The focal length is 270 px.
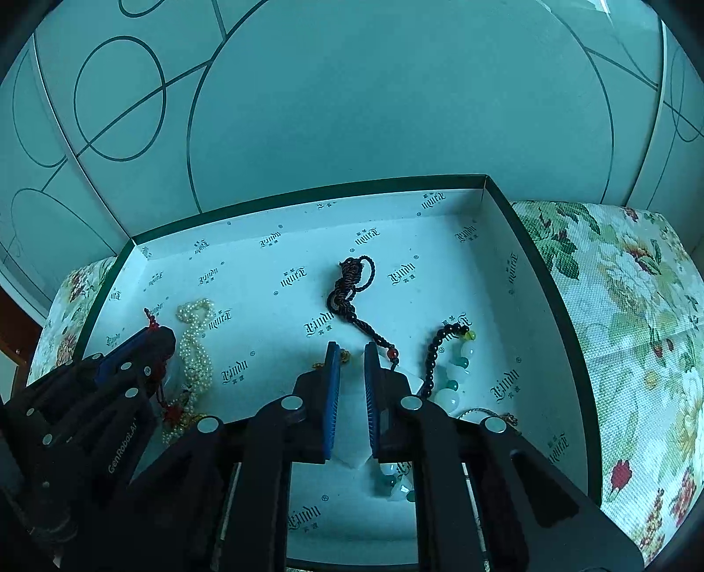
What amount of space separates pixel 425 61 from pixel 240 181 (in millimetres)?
202

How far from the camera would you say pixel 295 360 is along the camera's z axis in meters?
0.143

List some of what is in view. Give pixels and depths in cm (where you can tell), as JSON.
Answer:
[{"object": "box", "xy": [546, 282], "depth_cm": 11.2}, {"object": "dark braided cord", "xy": [350, 286]}, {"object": "white earring card", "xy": [352, 458], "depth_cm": 10.7}]

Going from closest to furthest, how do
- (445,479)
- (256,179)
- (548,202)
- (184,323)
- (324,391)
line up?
(445,479)
(324,391)
(184,323)
(548,202)
(256,179)

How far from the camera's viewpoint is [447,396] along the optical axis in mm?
112

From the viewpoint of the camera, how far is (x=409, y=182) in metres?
0.177

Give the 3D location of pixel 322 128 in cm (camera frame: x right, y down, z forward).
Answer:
(-2.5, -13.1, 20.1)

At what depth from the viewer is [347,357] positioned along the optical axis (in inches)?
5.48

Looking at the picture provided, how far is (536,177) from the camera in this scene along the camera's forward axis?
220 millimetres

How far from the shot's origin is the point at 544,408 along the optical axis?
9.9 cm

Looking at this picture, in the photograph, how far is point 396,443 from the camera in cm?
6.6

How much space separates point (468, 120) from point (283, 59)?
0.160m

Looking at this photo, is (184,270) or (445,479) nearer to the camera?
(445,479)

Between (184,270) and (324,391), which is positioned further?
(184,270)

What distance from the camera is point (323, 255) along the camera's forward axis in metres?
0.188

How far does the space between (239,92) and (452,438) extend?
0.257m

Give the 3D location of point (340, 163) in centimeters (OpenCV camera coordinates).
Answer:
(-1.1, -10.8, 22.7)

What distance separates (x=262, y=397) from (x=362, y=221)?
0.139 metres
